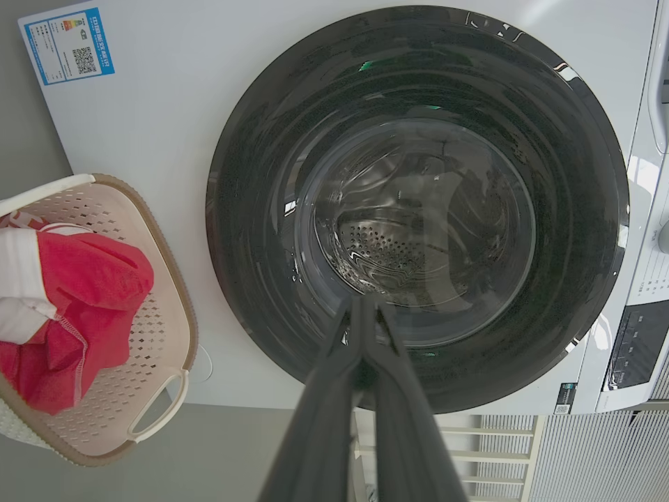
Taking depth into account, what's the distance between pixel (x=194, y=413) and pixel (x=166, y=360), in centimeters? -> Approx. 28.7 centimetres
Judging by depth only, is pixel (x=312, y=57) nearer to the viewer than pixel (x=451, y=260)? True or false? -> True
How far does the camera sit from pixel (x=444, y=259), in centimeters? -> Approx. 41.7 centimetres
